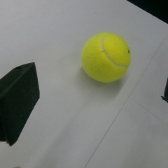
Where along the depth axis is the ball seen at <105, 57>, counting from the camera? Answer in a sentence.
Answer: Along the camera's viewing axis, the ball seen at <105, 57> is 17.8 centimetres out.
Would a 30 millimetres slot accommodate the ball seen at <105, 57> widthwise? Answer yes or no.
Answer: no
